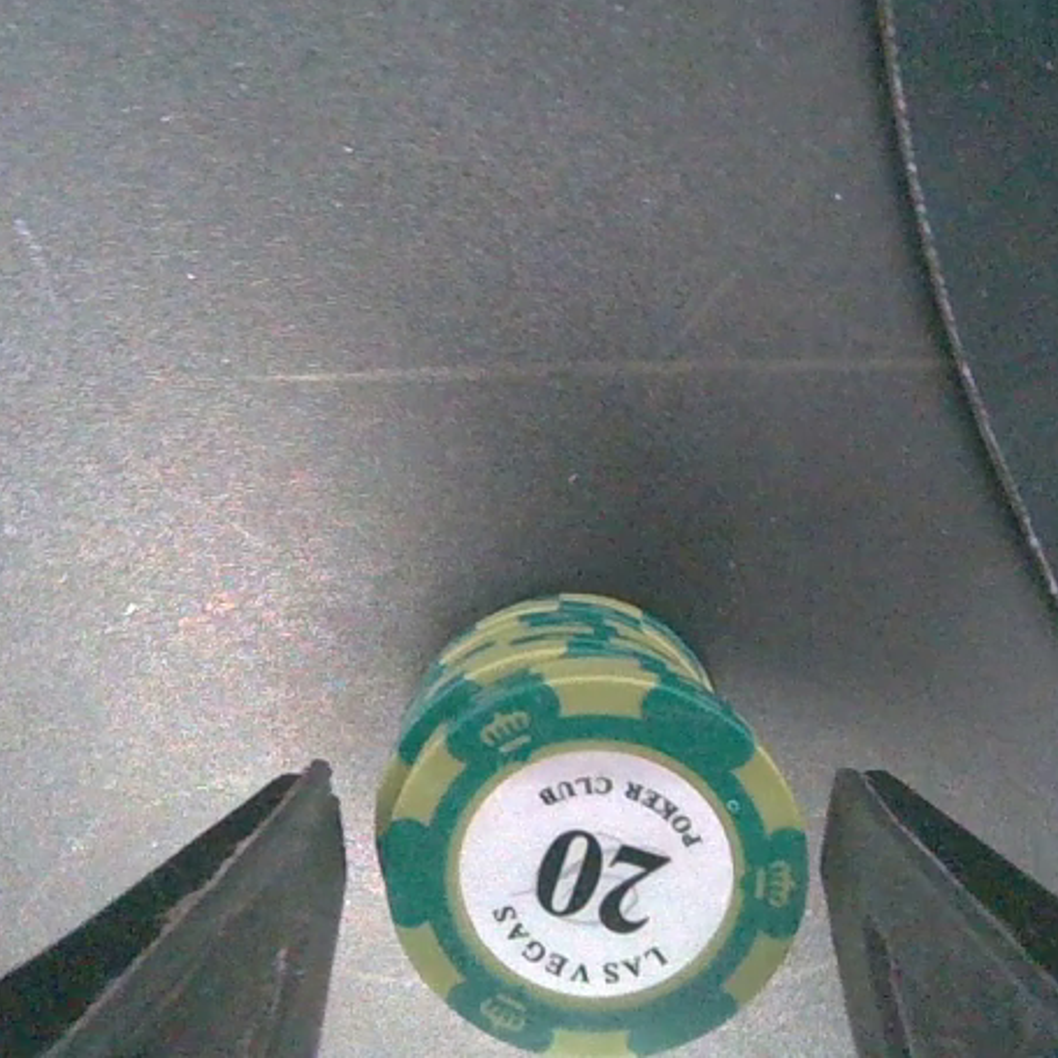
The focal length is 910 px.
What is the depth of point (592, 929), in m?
0.087
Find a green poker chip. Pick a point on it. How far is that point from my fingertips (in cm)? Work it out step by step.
Where the fingertips would meet: at (585, 820), depth ≈ 9.6 cm
Green poker chip: at (592, 836), depth ≈ 8.6 cm
Forward = object depth - fingertip depth = 8.6 - 9.6 = -1.0 cm
Right of the fingertips ≈ 0.0 cm
Down from the fingertips ≈ -0.2 cm
Total distance = √(forward² + right² + down²) = √((-1.0)² + 0.0² + (-0.2)²) = 1.0 cm
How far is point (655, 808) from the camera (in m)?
0.085
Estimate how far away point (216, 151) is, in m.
0.108
